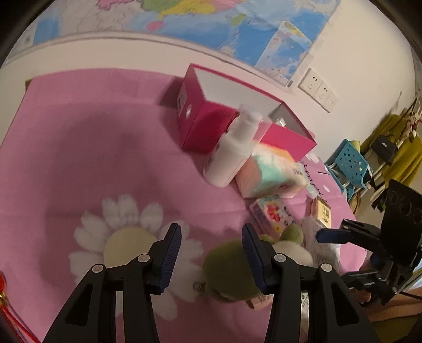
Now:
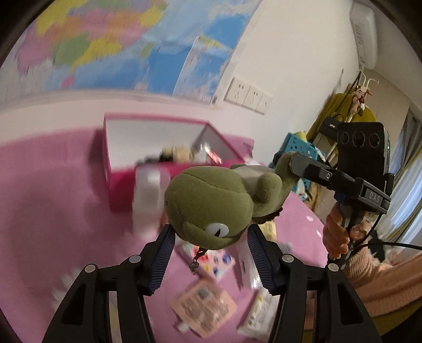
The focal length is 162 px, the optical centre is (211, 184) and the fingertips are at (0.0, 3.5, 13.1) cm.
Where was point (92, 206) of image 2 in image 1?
[161, 141]
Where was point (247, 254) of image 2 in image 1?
[310, 226]
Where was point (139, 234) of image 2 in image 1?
[215, 176]
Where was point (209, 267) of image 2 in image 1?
[280, 229]
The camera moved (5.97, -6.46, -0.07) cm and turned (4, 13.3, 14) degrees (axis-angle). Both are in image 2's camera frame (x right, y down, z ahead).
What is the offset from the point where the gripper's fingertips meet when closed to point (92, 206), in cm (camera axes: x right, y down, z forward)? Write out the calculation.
In image 1: (161, 141)
Lens distortion: too large to triangulate
Depth by eye ≈ 22.1 cm
Right of the camera ≈ -20.4 cm
Down from the camera ≈ 3.8 cm
Offset = (right, down, depth) - fingertips = (-20.4, 3.8, 22.1) - (0.0, 3.5, 13.1) = (-20.4, 0.3, 9.0) cm
Between the fingers? no
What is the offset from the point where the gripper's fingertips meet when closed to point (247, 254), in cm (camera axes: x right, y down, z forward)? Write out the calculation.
In image 1: (310, 226)
Lens distortion: too large to triangulate
Depth by eye ≈ 25.1 cm
Right of the camera ≈ 6.1 cm
Down from the camera ≈ 11.7 cm
Offset = (right, down, depth) - fingertips = (6.1, 11.7, 25.1) - (0.0, 3.5, 13.1) = (6.1, 8.2, 12.0) cm
Between the fingers? no
